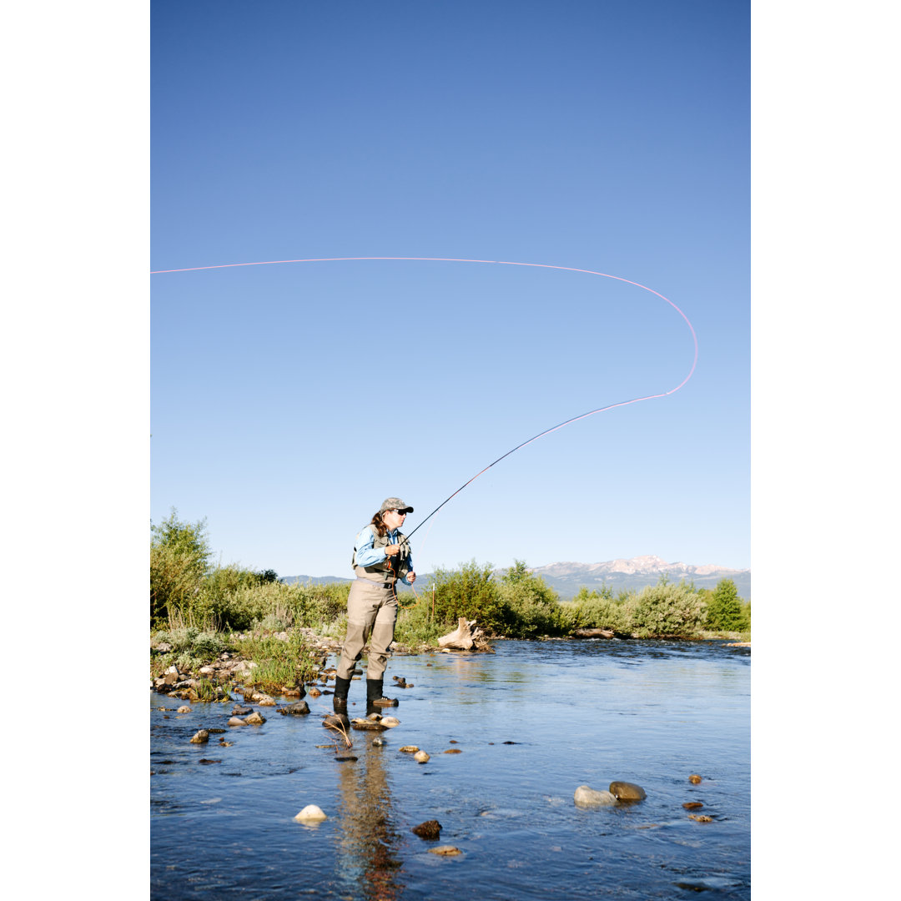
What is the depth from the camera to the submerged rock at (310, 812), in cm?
349.8
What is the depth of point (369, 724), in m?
5.984
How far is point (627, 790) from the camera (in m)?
4.023
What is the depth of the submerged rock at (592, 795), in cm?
391.0
